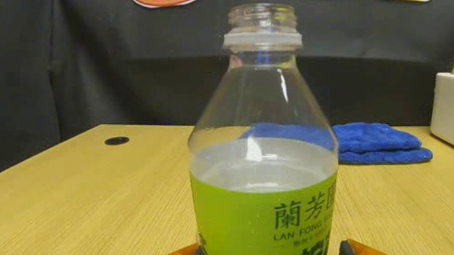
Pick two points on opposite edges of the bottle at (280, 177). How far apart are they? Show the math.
Real size ~ 5.6 cm
Endpoints: (190, 183), (335, 174)
Apparent size = sqrt((335 - 190)**2 + (183 - 174)**2) = 145 px
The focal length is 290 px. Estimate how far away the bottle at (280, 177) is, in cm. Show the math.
Distance from the camera = focal length * real size / apparent size = 290 * 5.6 / 145 = 11.2 cm
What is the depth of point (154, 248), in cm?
22.7
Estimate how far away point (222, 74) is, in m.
0.64
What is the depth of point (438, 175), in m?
0.37
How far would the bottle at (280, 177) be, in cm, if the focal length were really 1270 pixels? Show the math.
Distance from the camera = focal length * real size / apparent size = 1270 * 5.6 / 145 = 49.0 cm
